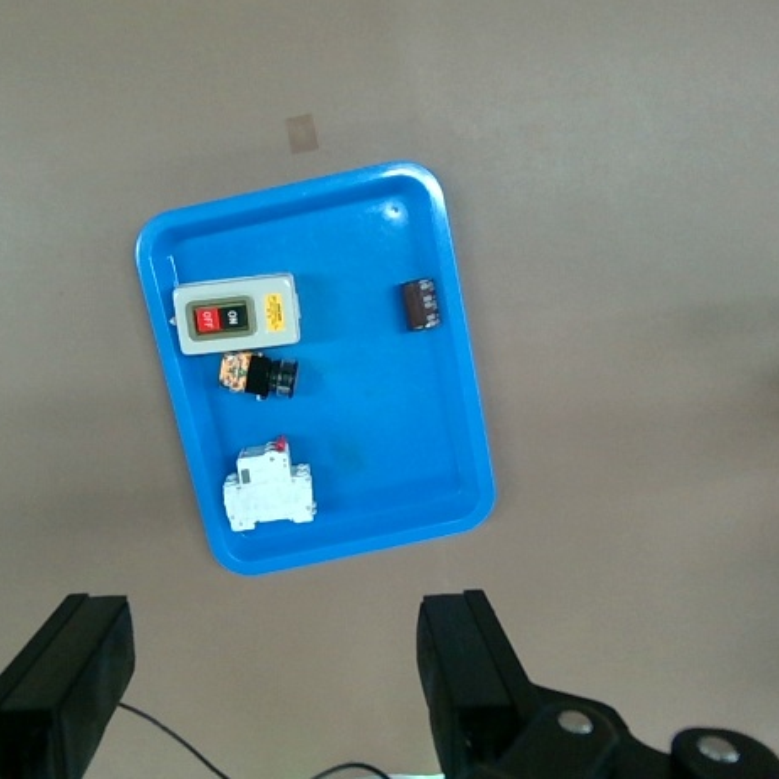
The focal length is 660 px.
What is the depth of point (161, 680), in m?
0.654
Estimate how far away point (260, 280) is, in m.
0.531
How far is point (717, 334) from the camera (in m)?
0.597
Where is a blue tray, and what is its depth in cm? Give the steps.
Position in the image: (385, 420)
Edges: (280, 188), (360, 552)
Size in pixels = sqrt((360 - 280)^2 + (552 - 188)^2) = 373 px
Real size: about 32.9 cm
Depth = focal length * real size / size in pixels = 660 * 32.9 / 373 = 58.2 cm
